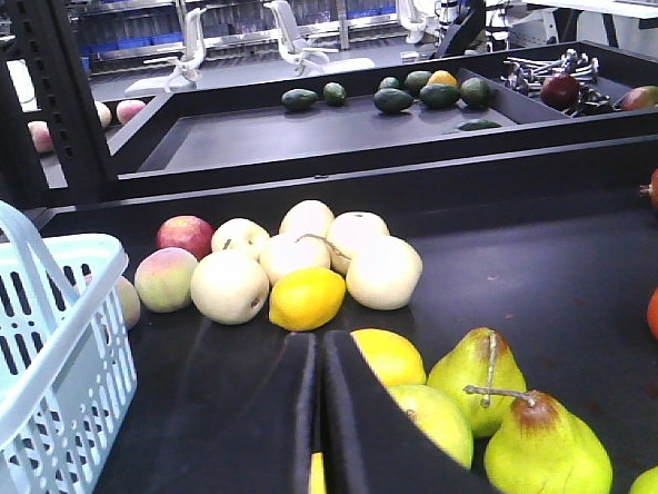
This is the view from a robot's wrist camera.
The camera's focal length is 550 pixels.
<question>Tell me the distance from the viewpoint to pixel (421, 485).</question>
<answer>66 mm</answer>
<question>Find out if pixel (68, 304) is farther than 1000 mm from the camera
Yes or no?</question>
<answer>No</answer>
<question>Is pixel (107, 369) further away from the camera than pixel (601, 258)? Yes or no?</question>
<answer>No</answer>
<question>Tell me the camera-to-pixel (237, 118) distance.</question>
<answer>1501 mm</answer>
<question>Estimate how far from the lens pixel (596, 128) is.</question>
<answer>907 mm</answer>
